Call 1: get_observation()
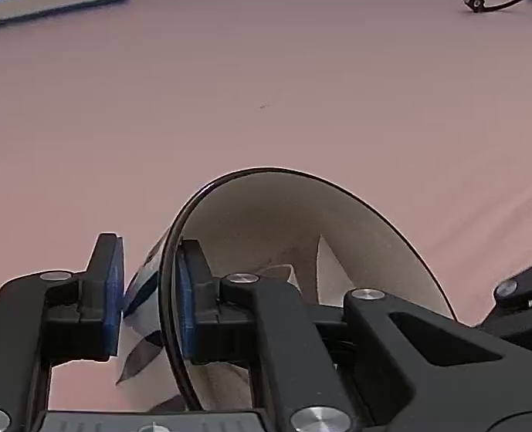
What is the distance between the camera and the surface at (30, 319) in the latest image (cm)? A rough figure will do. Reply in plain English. It's 9 cm away.
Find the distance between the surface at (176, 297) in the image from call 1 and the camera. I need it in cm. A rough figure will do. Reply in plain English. 13 cm, roughly.
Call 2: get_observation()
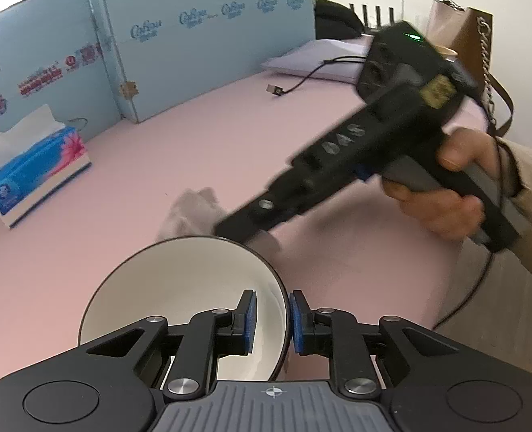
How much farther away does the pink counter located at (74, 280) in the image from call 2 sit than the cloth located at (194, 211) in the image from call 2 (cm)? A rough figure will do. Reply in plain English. It's 4 cm farther away.
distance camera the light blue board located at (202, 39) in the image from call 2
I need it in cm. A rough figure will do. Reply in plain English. 46 cm.
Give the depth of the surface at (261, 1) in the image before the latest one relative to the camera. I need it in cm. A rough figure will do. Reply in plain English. Its depth is about 45 cm.
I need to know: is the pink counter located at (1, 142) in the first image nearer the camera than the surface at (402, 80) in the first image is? yep
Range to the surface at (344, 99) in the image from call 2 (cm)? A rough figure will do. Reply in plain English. Maybe 44 cm.
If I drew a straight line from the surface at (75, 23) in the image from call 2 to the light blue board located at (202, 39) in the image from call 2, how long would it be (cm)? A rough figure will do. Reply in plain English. Around 23 cm, point to point.
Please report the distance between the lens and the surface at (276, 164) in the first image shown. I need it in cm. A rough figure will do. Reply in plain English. Looks like 30 cm.
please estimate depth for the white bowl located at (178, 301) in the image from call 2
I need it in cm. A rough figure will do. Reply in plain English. Roughly 17 cm from the viewpoint.
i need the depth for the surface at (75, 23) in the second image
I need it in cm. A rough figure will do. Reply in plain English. Depth: 34 cm.
